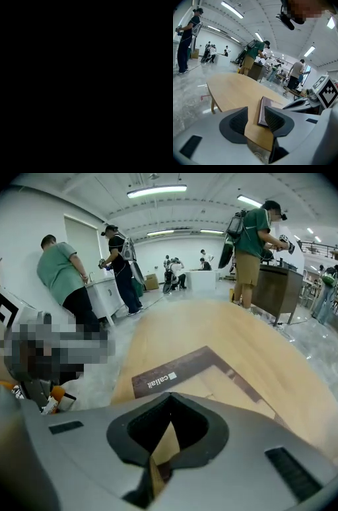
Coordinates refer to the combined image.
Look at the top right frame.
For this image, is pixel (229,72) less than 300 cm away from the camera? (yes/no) yes
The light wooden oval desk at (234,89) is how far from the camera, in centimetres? ~29.8 cm
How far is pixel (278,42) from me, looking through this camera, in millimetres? ~2576 mm
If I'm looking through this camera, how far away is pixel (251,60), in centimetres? ~125.7 cm
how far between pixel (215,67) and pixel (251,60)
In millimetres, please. ~1905 mm
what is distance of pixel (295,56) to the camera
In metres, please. ~2.872 m
